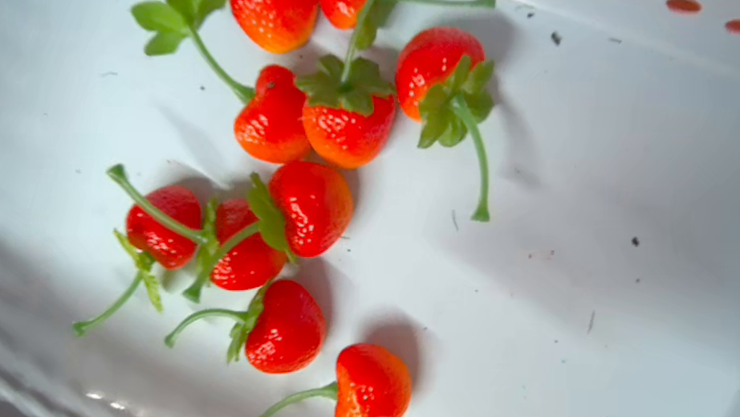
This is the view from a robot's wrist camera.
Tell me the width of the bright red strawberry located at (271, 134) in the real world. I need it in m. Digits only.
0.019

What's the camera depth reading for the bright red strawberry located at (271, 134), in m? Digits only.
0.159

